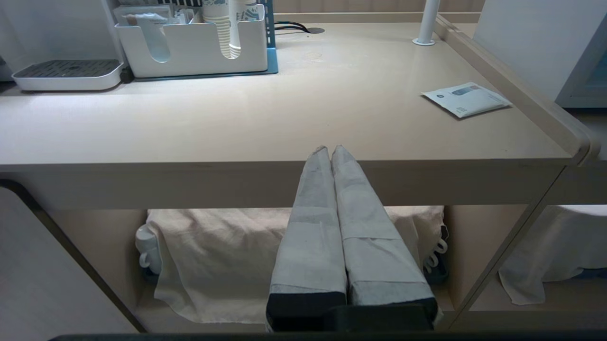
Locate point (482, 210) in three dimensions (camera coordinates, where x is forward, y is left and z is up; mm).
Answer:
(640, -371, -75)

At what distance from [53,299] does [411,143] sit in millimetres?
800

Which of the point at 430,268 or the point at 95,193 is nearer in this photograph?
the point at 95,193

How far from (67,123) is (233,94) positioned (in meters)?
0.277

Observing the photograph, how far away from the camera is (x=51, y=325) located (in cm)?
75.4

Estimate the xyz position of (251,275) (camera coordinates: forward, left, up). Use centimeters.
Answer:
(77.7, 13.2, -25.3)

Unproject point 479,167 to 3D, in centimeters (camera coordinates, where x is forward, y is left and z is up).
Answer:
(43.6, -24.8, 1.1)

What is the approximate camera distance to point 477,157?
0.428 metres

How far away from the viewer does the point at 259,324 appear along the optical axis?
2.503 feet

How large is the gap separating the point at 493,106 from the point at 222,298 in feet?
2.404

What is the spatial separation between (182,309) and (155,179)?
1.538 feet

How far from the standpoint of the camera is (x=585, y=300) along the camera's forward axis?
31.16 inches

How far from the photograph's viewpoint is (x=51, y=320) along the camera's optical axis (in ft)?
2.425

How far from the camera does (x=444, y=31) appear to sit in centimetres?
82.0

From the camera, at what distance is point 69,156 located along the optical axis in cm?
43.9

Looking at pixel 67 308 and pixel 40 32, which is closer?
pixel 40 32

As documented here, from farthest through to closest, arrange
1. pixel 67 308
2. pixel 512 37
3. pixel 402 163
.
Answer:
1. pixel 67 308
2. pixel 512 37
3. pixel 402 163

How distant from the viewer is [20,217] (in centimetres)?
48.8

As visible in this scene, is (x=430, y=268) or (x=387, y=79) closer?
(x=387, y=79)

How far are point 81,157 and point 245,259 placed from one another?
1.434ft

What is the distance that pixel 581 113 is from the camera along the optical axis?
0.514 meters

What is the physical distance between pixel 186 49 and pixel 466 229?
717 mm

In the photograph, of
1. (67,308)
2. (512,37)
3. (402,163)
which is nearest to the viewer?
(402,163)
